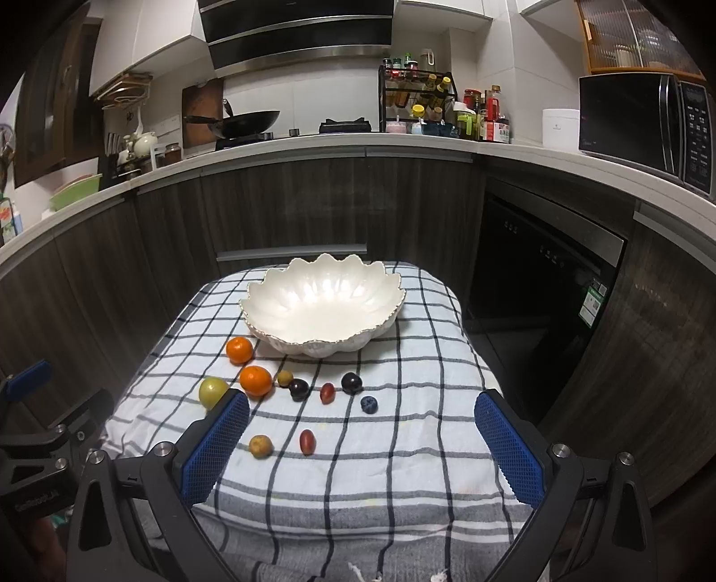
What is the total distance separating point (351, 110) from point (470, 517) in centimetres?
151.0

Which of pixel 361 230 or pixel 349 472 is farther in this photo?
pixel 361 230

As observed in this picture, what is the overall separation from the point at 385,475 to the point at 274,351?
0.872ft

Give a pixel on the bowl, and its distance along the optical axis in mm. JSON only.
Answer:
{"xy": [264, 309], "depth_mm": 488}

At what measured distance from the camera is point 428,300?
54.1 centimetres

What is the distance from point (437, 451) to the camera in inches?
10.65

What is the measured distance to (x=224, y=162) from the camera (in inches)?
29.94

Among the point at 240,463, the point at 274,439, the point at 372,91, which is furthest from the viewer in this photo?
the point at 372,91

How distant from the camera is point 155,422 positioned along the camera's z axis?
0.941 feet

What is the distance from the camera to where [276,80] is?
992mm

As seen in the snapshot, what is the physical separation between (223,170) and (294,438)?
88.6 cm

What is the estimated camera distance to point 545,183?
1.536 feet

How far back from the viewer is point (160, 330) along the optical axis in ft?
3.457

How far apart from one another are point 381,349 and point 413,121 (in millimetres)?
1021

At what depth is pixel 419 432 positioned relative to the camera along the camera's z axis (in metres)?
0.297

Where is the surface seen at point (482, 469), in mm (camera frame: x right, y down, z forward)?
(131, 176, 243)

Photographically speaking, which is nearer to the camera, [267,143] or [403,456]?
[403,456]

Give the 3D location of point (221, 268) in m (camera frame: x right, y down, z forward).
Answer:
(-0.557, -0.157, 0.986)
